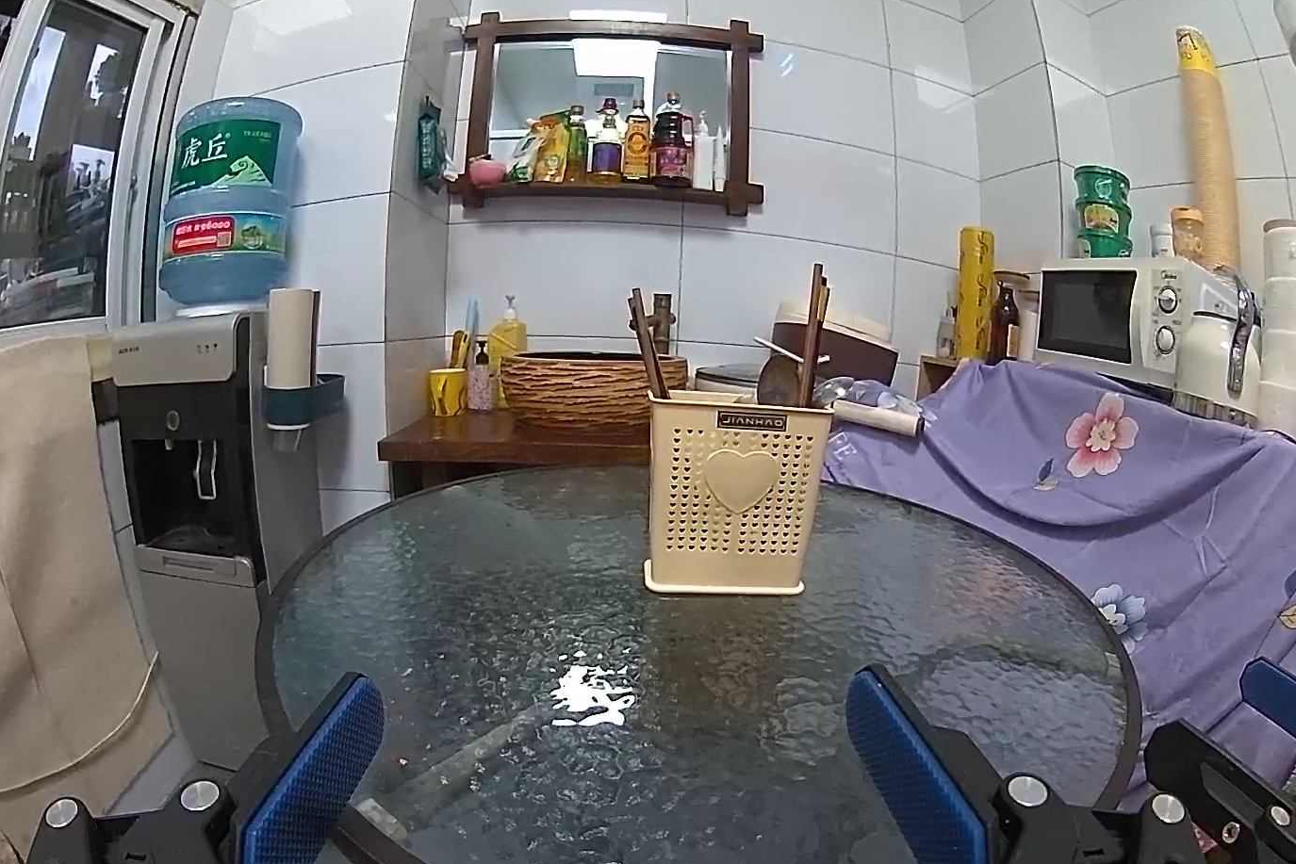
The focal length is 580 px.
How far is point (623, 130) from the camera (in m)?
1.185
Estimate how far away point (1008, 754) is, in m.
0.259
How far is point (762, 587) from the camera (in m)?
0.464
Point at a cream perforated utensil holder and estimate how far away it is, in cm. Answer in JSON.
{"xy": [735, 474], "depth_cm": 43.1}
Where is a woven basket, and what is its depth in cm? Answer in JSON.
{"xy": [551, 389], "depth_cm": 103.5}
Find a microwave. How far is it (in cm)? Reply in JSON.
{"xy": [1080, 325], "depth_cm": 87.3}
